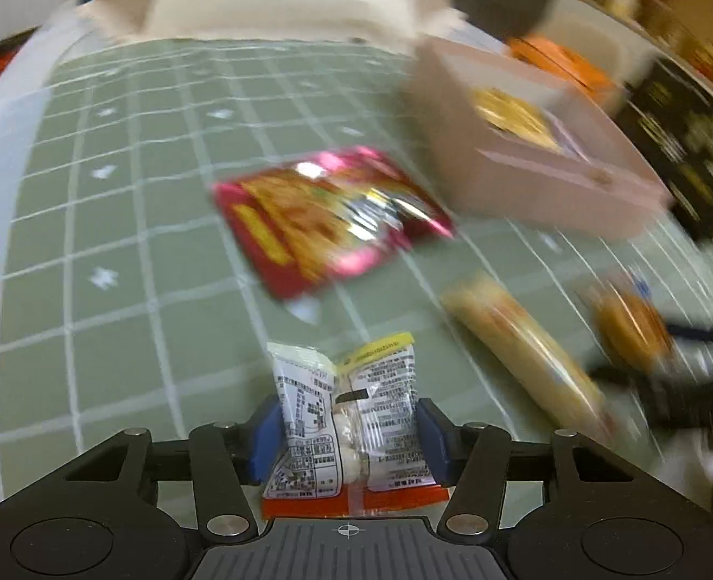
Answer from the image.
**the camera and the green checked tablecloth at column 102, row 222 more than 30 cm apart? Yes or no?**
no

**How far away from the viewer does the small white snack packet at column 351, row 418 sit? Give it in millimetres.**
138 mm

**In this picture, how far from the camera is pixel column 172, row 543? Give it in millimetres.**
50 mm

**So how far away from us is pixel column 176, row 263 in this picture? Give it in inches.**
8 in

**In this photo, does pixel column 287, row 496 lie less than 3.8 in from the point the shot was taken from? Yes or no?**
no

